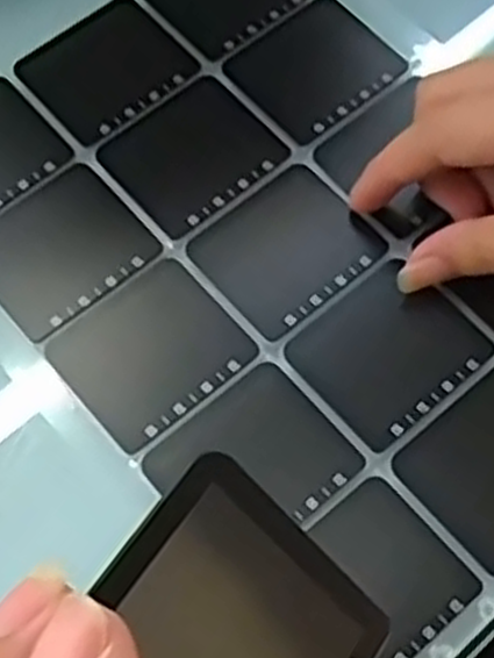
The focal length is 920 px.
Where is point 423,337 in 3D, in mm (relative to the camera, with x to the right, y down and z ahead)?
(60, 3, 305)

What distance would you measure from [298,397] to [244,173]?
8.9 cm

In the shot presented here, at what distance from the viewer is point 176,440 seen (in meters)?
0.298

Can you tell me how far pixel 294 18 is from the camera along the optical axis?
36.8 centimetres

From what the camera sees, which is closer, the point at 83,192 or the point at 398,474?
the point at 398,474

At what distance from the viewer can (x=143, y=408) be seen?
0.304 meters

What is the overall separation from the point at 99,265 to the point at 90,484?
3.06 inches

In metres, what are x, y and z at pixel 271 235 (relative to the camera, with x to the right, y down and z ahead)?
(0.009, -0.033, 0.329)

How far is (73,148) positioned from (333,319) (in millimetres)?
119

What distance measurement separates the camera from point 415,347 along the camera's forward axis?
0.304m

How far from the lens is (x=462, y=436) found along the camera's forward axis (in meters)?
0.288

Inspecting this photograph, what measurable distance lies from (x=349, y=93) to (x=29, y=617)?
0.273 meters

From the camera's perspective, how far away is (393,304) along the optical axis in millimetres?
311

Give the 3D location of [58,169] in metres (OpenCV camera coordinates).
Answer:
(-0.068, -0.058, 0.348)

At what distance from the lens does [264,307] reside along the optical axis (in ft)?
1.035

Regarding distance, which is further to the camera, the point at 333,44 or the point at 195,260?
the point at 333,44

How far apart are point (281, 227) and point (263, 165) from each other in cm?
2.6

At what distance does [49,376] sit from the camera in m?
0.313

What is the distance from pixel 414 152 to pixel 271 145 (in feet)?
0.217

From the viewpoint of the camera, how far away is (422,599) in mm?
268

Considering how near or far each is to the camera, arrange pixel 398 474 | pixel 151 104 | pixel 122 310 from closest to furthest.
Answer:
pixel 398 474 → pixel 122 310 → pixel 151 104

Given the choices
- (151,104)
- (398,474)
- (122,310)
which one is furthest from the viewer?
(151,104)

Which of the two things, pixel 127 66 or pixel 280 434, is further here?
pixel 127 66
